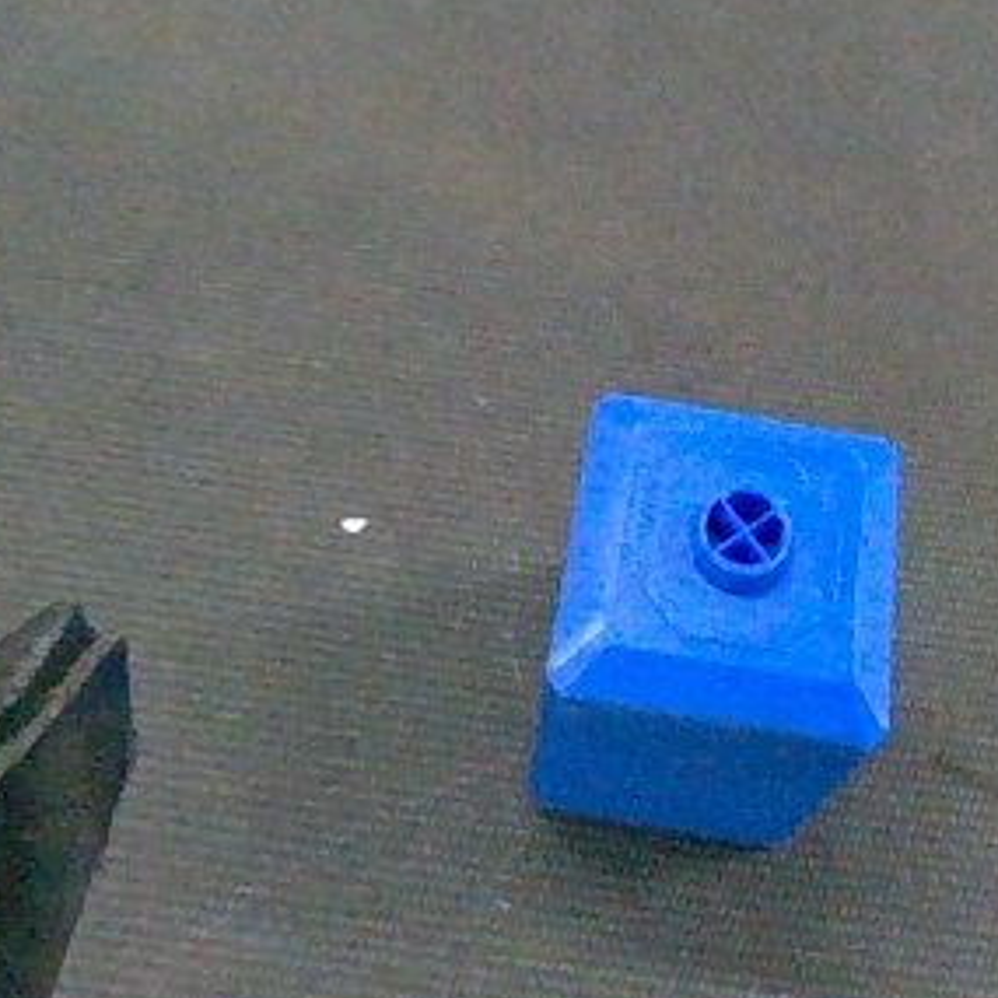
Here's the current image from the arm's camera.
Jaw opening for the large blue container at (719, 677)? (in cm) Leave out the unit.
4
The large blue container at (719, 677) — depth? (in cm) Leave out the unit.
18
